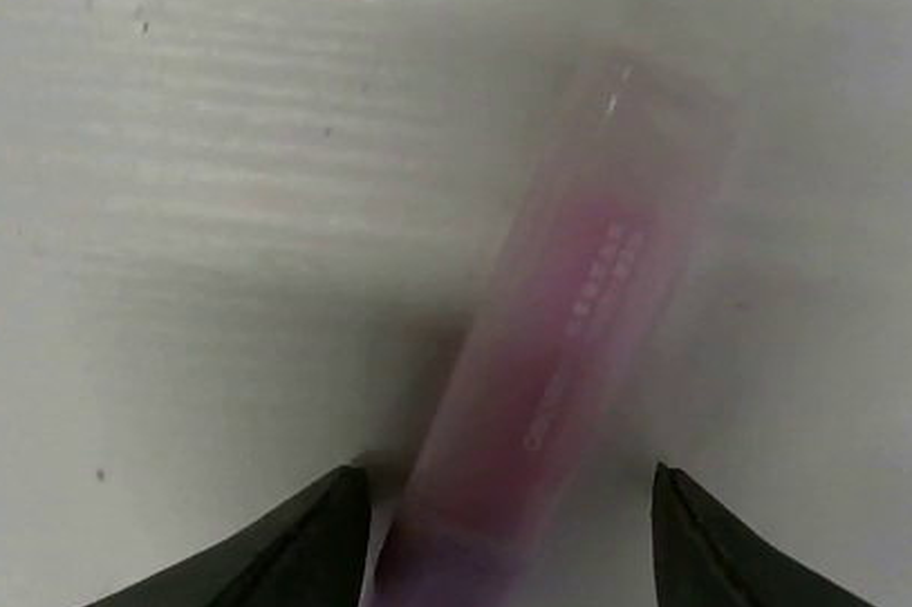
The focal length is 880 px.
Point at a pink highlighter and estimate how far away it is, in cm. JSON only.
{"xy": [592, 260], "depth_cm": 12.0}
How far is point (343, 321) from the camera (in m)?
0.135
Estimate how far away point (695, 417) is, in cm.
14.6
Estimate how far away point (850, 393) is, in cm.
14.5
